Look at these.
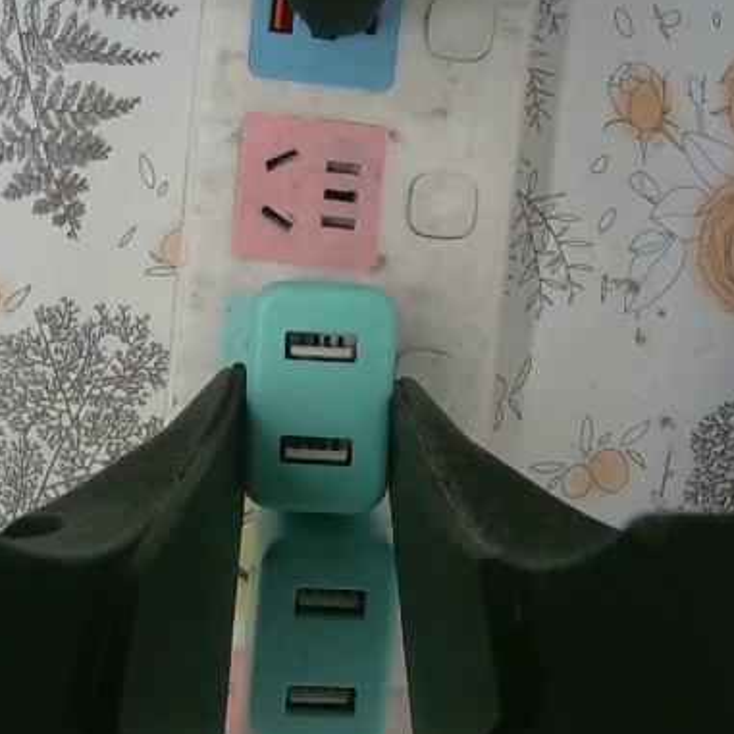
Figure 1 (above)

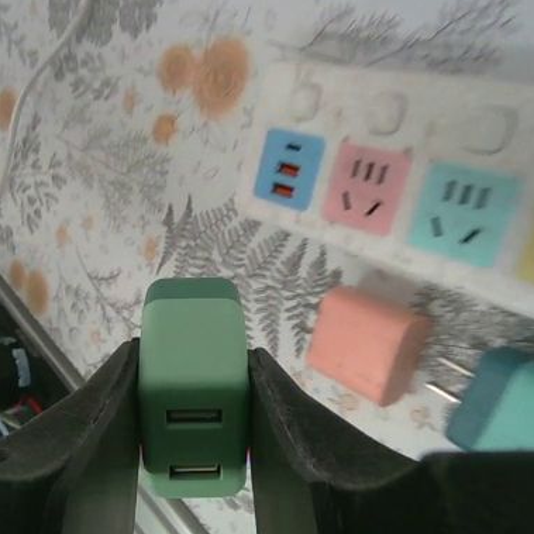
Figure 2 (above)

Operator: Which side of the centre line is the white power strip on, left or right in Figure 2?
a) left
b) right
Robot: b)
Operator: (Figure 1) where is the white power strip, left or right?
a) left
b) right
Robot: b)
